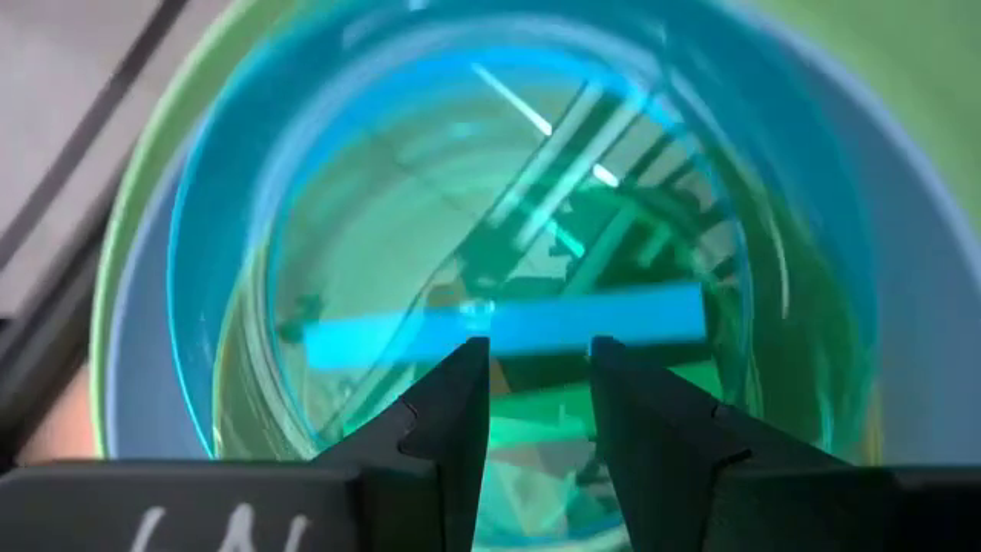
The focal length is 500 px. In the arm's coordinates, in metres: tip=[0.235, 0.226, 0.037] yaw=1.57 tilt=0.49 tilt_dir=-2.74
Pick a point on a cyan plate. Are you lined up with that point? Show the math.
Cyan plate: pixel (521, 276)
Spot straight below the gripper: (544, 365)
Offset right in the picture ≈ -0.005 m
Offset up in the picture ≈ 0.021 m
Picture right, in the arm's axes = (cos(yaw), sin(yaw)) = (cos(1.57), sin(1.57)) = (0.001, 1.000)
Picture up, in the arm's axes = (-sin(yaw), cos(yaw)) = (-1.000, 0.001)
Move = offset right · picture right + offset up · picture up = -0.005 · (0.001, 1.000) + 0.021 · (-1.000, 0.001) = (-0.021, -0.005) m
Goal = tip + move = (0.235, 0.226) + (-0.021, -0.005) = (0.214, 0.221) m
Length of the move = √((-0.021)² + (-0.005)²) = 0.022 m
Lined up (within 0.02 m)? 0.022 ≥ 0.02, so no
